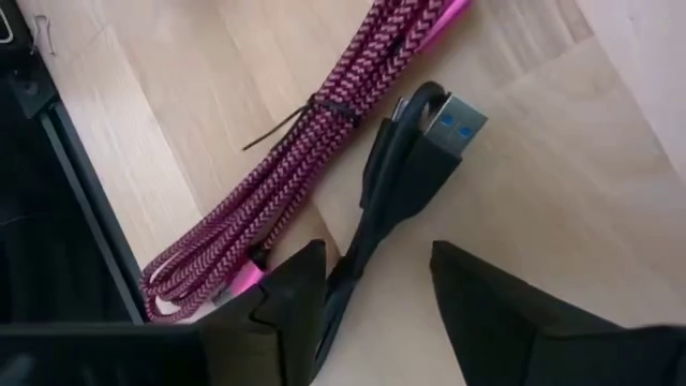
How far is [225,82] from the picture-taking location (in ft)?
0.42

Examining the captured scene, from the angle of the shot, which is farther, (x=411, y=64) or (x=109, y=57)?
(x=109, y=57)

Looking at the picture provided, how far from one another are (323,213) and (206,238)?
45 millimetres

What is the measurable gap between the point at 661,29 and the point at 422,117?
6.1 centimetres

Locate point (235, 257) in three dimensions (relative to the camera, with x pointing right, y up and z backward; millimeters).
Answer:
(-40, -22, -125)

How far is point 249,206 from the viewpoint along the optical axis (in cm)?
11.9

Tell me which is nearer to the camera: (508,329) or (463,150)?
(508,329)

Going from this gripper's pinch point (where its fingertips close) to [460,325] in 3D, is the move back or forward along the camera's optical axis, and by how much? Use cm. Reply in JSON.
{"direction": "back", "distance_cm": 2.5}

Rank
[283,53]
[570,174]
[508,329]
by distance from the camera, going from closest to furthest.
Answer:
[508,329], [570,174], [283,53]

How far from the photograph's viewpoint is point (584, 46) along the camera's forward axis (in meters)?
0.09

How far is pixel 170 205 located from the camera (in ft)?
0.47

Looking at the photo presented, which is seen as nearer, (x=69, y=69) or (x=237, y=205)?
(x=237, y=205)

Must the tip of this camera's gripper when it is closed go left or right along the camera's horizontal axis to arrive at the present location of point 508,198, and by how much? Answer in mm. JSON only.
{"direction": "right", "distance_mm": 37}

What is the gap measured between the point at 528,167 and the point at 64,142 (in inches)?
7.72

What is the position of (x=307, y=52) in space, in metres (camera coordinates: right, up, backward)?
(-0.013, 0.049, -0.117)

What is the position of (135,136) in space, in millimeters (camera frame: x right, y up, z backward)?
(-89, 25, -147)

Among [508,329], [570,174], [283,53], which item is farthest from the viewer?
[283,53]

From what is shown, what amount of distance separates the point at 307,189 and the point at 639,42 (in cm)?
9.9

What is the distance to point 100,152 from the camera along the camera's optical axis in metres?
0.15

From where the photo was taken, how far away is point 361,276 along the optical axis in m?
0.12

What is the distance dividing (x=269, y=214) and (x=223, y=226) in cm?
1.9

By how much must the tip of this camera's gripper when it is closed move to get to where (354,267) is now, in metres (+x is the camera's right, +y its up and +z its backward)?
(-0.008, -0.005, -0.004)

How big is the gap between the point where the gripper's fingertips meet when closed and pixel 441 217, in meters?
0.02

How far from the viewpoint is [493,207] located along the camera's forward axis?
0.338 feet

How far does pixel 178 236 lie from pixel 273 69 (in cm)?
8.0

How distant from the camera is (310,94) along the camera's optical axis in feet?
0.39

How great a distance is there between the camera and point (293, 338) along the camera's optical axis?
67mm
